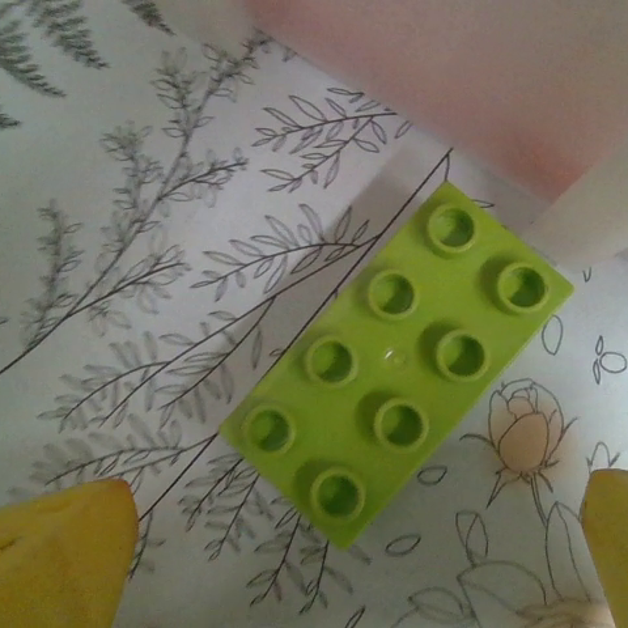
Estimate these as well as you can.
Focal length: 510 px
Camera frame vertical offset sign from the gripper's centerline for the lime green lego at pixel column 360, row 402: up
